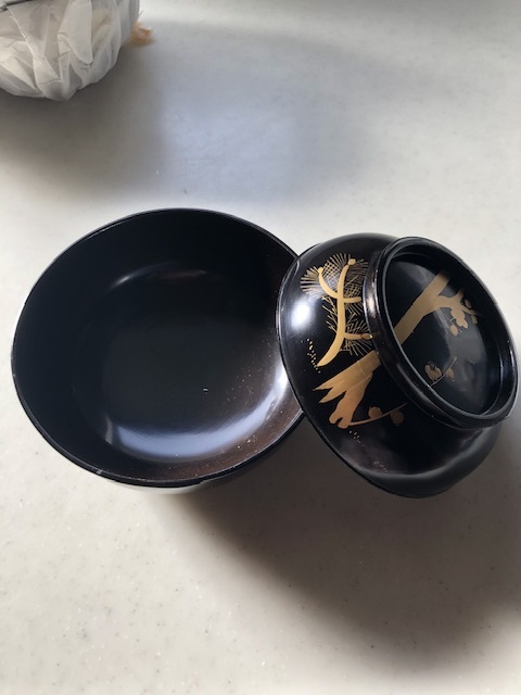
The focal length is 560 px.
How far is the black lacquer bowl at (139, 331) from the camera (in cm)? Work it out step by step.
Edges: (10, 350), (280, 348)
Real size ≈ 11.8 cm
Size in pixels = √((280 - 10)² + (350 - 348)²) = 270 px
Distance = focal length · real size / size in pixels = 560 · 11.8 / 270 = 24.5 cm
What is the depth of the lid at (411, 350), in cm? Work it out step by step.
Edges: (399, 238), (401, 496)
Real size ≈ 10.6 cm
Size in pixels = √((401 - 399)² + (496 - 238)²) = 258 px
Distance = focal length · real size / size in pixels = 560 · 10.6 / 258 = 23.0 cm
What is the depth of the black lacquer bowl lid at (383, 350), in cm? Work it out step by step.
Edges: (396, 238), (398, 495)
Real size ≈ 10.5 cm
Size in pixels = √((398 - 396)² + (495 - 238)²) = 257 px
Distance = focal length · real size / size in pixels = 560 · 10.5 / 257 = 22.9 cm
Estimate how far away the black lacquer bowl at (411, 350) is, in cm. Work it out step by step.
Edges: (396, 238), (398, 495)
Real size ≈ 10.5 cm
Size in pixels = √((398 - 396)² + (495 - 238)²) = 257 px
Distance = focal length · real size / size in pixels = 560 · 10.5 / 257 = 22.9 cm
